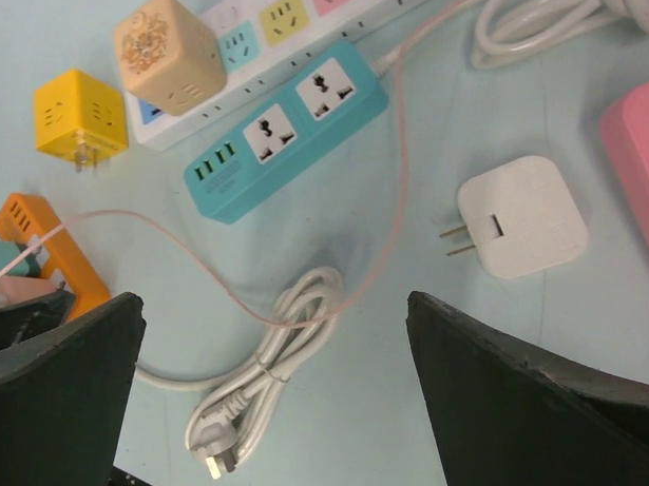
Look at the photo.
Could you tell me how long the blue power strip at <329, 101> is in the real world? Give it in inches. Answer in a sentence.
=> A ruler laid along the blue power strip at <329, 101> would read about 6.2 in.
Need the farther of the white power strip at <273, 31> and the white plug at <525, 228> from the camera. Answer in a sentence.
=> Looking at the white power strip at <273, 31> and the white plug at <525, 228>, the one further back is the white power strip.
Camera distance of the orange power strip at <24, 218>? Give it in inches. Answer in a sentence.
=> From the lens, the orange power strip at <24, 218> is about 17.3 in away.
